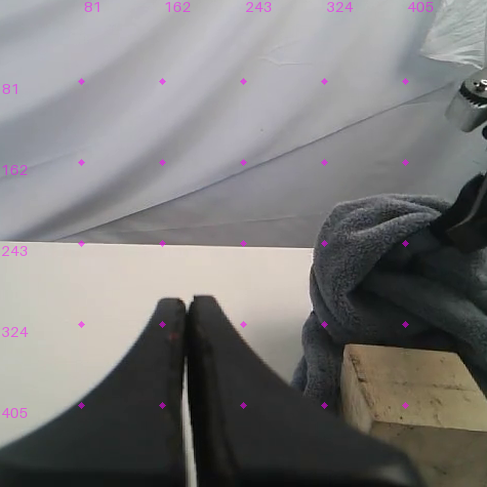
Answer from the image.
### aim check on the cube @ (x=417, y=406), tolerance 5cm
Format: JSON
{"estimate": false}

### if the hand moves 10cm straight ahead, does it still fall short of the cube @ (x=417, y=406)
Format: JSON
{"estimate": false}

